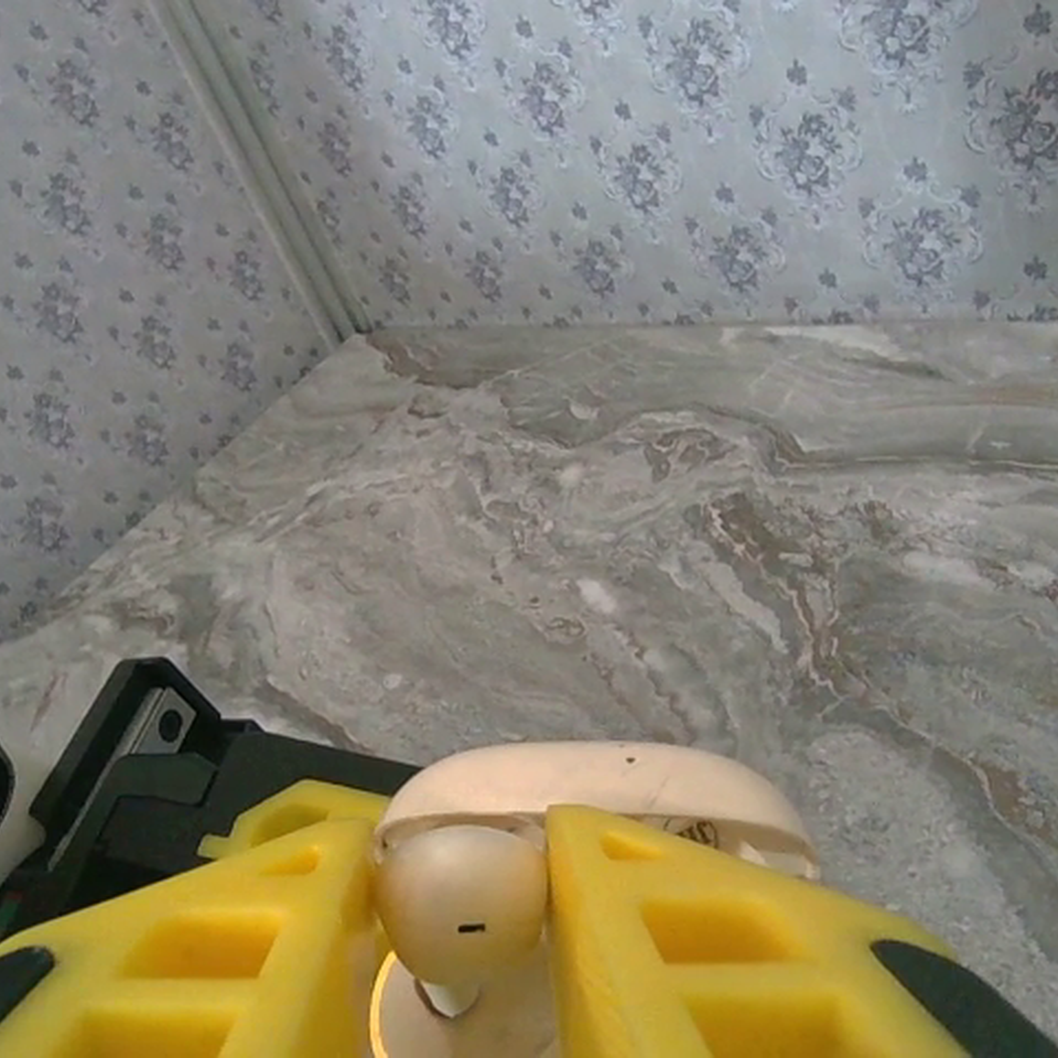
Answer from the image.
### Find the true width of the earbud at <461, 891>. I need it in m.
roughly 0.017 meters

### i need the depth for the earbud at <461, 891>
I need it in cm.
roughly 8.2 centimeters

